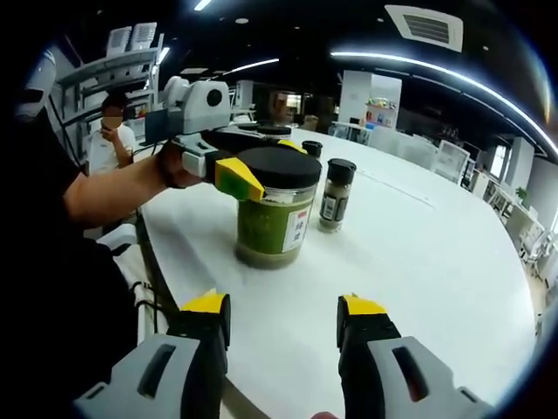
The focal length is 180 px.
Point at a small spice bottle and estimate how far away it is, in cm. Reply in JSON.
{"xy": [342, 169], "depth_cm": 22.5}
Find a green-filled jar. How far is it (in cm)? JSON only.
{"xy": [272, 223], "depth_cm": 16.9}
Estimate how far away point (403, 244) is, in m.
0.26
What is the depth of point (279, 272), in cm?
21.1
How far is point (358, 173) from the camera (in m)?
0.54
